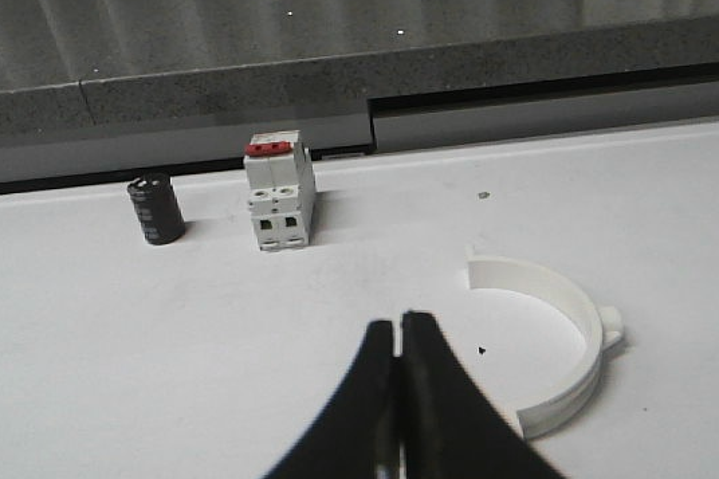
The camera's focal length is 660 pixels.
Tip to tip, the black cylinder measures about 5.2cm.
